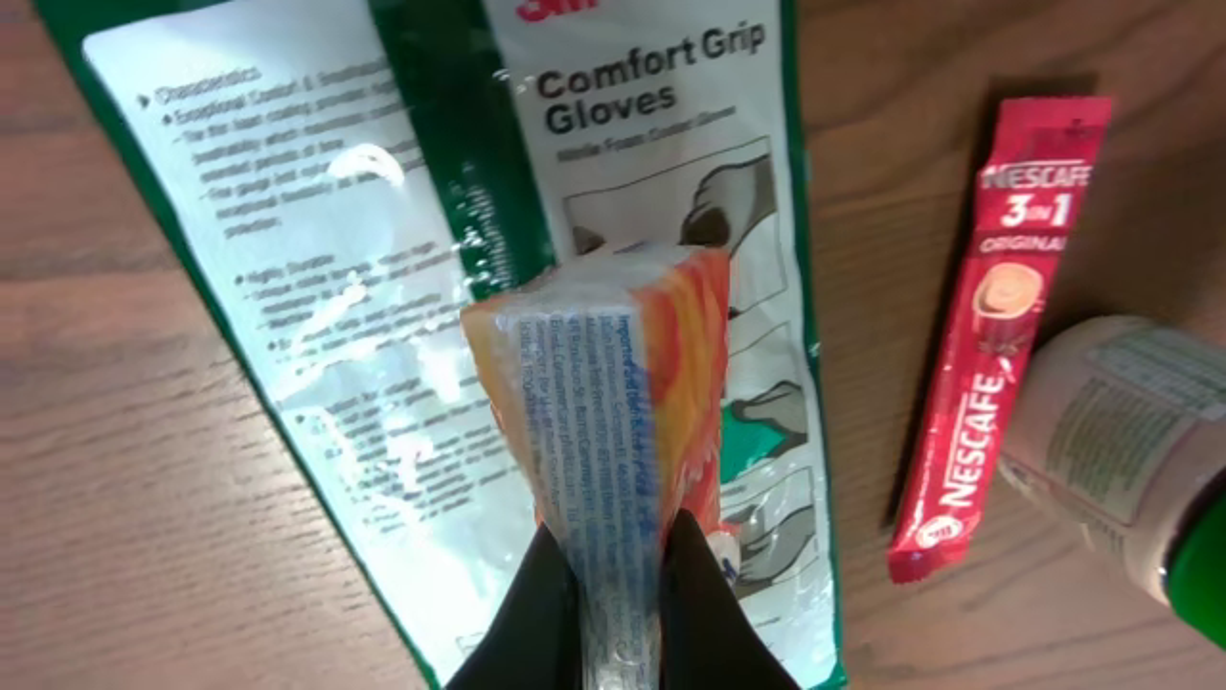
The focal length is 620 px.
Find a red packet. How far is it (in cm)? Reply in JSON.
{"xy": [1031, 181], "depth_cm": 16.0}
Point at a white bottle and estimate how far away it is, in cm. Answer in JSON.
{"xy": [1113, 457], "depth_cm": 16.3}
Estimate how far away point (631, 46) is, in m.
0.131
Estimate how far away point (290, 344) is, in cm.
14.1
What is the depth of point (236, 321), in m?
0.137
